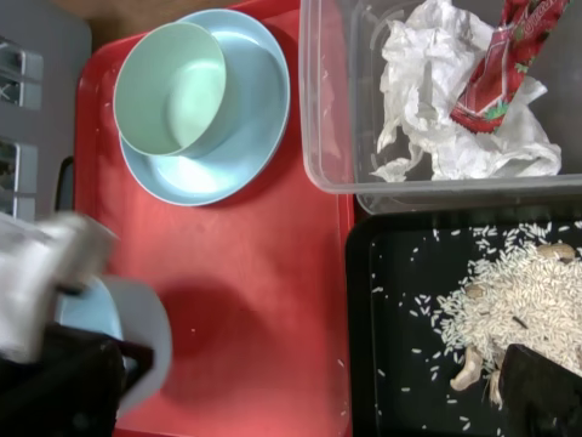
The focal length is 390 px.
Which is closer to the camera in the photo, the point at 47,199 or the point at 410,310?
the point at 410,310

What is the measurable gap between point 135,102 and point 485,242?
324mm

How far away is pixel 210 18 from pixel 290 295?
26.8 centimetres

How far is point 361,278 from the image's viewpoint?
0.302 m

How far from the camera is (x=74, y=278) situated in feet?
0.726

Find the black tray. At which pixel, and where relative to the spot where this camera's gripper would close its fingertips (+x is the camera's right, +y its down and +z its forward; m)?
[411, 322], offset (0.086, 0.043, 0.196)

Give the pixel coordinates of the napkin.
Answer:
(437, 85)

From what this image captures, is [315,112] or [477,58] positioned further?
[477,58]

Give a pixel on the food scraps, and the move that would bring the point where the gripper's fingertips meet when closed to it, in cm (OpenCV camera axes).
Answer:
[534, 305], offset (16.2, 2.5, 16.5)

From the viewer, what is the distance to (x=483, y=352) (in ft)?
0.883

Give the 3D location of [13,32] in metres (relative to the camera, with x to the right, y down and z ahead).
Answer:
(-0.263, -0.177, 0.384)

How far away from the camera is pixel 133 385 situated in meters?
0.262

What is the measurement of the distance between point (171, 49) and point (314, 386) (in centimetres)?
31.9

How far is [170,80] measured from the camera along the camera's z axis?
383mm

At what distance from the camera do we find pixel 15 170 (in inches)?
15.14

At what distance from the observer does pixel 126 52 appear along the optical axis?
42.4 cm

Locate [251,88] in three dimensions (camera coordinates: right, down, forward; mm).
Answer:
(-36, -120, 365)

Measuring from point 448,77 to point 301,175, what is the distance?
0.454 ft

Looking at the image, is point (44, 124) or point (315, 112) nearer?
point (315, 112)

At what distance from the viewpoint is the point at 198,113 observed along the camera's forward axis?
0.381 metres
